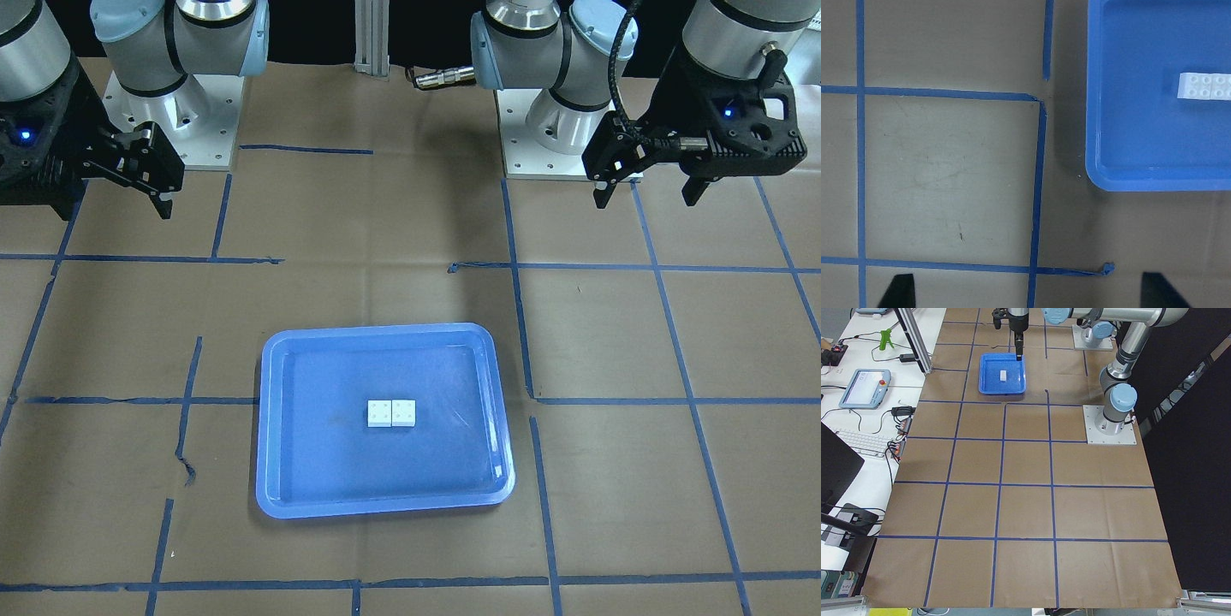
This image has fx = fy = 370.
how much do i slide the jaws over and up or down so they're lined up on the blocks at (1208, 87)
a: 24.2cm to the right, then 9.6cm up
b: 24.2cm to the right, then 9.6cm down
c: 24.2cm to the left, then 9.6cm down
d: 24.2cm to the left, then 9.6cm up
a
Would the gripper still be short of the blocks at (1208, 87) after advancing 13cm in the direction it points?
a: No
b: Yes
b
